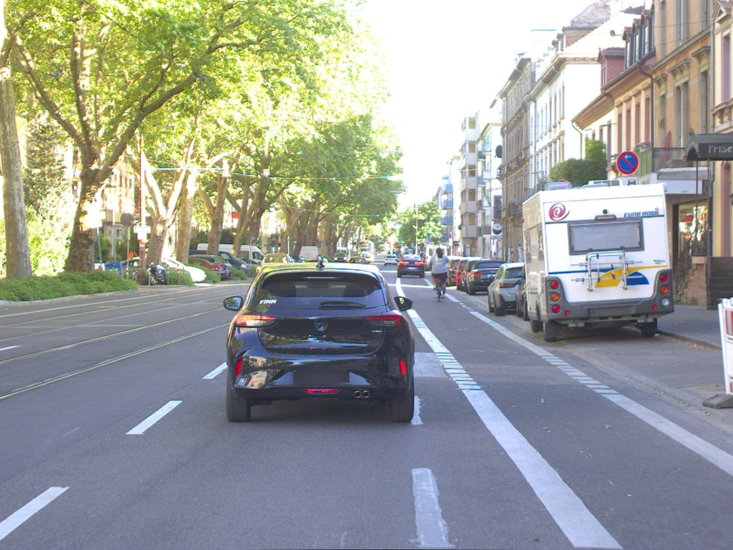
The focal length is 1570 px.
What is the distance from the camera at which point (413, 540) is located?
850cm

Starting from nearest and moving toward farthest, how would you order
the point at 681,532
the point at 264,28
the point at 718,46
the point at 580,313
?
1. the point at 681,532
2. the point at 580,313
3. the point at 718,46
4. the point at 264,28

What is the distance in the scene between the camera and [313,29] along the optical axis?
204 ft

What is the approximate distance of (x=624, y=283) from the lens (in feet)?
91.5

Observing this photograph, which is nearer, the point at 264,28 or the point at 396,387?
the point at 396,387

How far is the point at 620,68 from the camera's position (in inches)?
2801

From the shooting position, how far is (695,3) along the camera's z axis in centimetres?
5154

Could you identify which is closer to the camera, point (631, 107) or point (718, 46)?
point (718, 46)

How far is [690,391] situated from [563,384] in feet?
5.86

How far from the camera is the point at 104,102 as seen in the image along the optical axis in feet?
211

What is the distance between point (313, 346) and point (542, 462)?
8.24ft

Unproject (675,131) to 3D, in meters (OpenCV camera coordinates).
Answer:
(10.79, -4.98, 54.81)

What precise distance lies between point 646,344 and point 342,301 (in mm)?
14599

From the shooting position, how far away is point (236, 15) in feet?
194

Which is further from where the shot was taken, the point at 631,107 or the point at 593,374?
the point at 631,107

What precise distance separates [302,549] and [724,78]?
40.3 m

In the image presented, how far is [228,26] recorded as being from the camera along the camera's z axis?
203 ft

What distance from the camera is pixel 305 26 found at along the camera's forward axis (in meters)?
56.2

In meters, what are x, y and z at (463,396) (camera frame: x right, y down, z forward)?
(1.06, 1.32, 17.17)

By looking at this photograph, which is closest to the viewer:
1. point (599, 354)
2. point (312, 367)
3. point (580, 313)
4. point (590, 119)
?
point (312, 367)

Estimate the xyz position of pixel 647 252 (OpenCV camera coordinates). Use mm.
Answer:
(4993, -391, 27907)

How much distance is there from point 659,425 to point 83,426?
5307 millimetres

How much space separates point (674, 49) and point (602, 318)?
2855 cm
